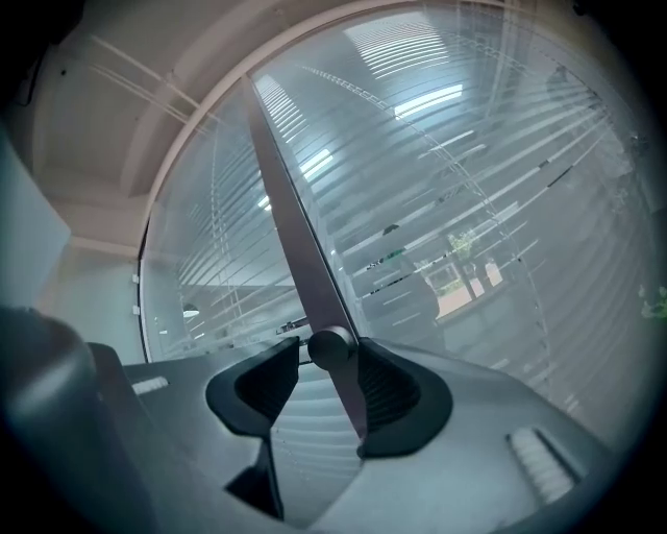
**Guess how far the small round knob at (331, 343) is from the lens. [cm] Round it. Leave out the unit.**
10

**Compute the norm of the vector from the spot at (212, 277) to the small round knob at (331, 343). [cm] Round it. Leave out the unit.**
25

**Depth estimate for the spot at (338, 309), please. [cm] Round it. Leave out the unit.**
12

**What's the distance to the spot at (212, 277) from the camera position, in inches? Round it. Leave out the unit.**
9

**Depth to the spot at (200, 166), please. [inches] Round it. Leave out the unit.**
15

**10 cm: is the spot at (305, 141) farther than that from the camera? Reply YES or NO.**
YES.

